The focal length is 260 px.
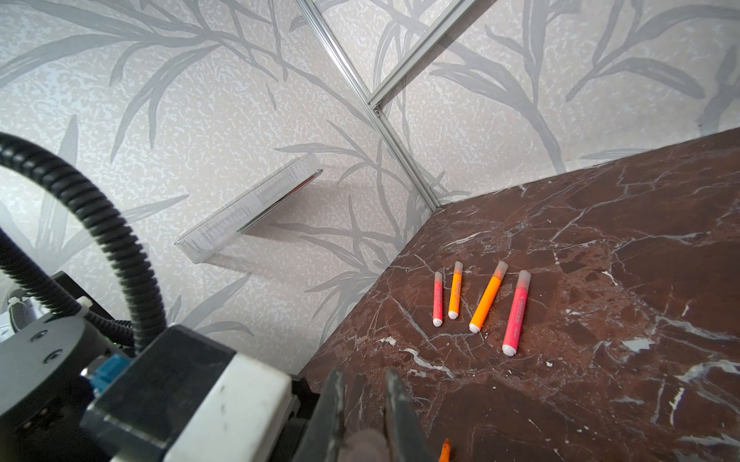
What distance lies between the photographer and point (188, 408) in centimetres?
7.1

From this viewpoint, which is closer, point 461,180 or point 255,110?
point 255,110

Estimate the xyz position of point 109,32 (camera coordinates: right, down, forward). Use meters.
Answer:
(-0.552, -0.415, 0.573)

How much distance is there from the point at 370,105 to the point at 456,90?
281 millimetres

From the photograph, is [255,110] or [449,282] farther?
[255,110]

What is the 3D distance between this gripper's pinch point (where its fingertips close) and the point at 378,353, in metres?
0.433

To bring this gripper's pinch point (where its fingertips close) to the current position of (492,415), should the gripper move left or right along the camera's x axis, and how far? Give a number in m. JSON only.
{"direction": "right", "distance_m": 0.146}

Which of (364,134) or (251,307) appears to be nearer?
(251,307)

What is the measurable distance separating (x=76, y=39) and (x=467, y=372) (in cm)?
94.6

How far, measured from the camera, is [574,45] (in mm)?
457

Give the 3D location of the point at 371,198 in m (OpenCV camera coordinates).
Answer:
(0.036, -0.103, 0.839)

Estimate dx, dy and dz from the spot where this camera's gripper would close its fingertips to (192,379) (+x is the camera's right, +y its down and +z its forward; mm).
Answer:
(-48, -10, -18)

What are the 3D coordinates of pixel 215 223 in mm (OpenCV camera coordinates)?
(-305, -18, 547)

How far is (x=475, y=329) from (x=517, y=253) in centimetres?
16.6

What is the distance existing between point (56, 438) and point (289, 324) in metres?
0.613

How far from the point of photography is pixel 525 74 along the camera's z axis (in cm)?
53.0

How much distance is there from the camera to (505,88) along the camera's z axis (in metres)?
0.569

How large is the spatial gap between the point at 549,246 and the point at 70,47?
0.995 m

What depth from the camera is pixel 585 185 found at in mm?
478

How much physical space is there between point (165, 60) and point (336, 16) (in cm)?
45.9

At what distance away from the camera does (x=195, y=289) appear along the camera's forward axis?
2.005 ft

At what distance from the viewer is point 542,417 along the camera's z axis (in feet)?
0.839

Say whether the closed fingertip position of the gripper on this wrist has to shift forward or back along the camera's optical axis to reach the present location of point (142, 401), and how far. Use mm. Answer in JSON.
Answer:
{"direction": "back", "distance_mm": 24}

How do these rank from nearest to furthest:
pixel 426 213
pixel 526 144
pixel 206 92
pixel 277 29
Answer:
pixel 526 144, pixel 206 92, pixel 277 29, pixel 426 213

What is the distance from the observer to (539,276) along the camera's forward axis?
389 mm

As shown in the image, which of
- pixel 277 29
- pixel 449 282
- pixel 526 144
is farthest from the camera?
pixel 277 29

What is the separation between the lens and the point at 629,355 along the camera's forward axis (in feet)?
0.817
